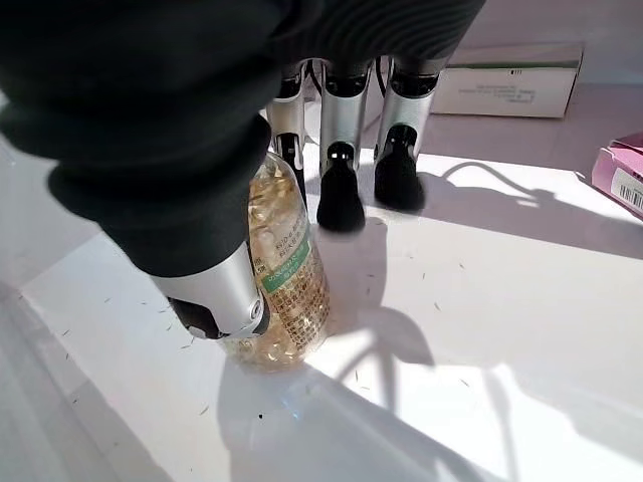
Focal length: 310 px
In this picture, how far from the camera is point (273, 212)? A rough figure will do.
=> approximately 89 millimetres
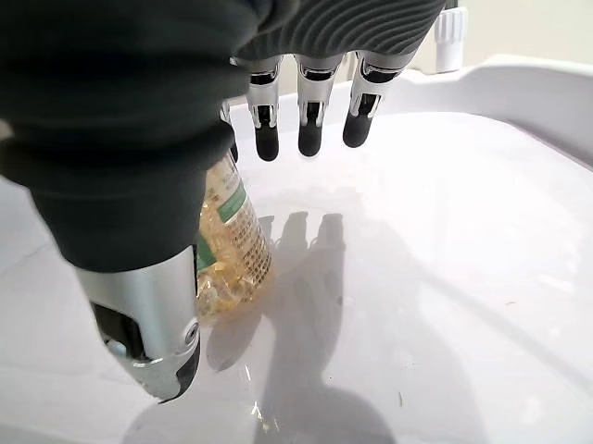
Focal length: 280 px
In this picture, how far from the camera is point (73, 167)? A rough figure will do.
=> approximately 43 millimetres
